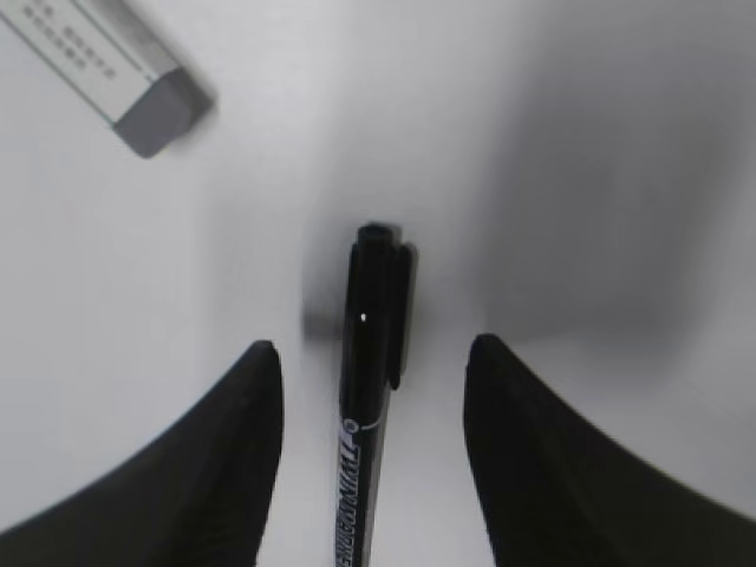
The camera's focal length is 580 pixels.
According to the camera on the gripper, do we move up or down to point at the grey-tipped eraser @ (112, 71)?
A: up B: down
Answer: A
by how far is the black pen @ (367, 402) above or below the gripper axis in the wrist cam image
Answer: 12mm down
Project the fingertip-to-black pen @ (367, 402) vector onto the approach axis: how long is it?
Answer: 10mm
Would a move to the left bring the gripper in line with the grey-tipped eraser @ (112, 71)?
A: No B: Yes
Answer: B
What distance along the pointing axis separates the jaws from the grey-tipped eraser @ (112, 71)?
Answer: 9mm
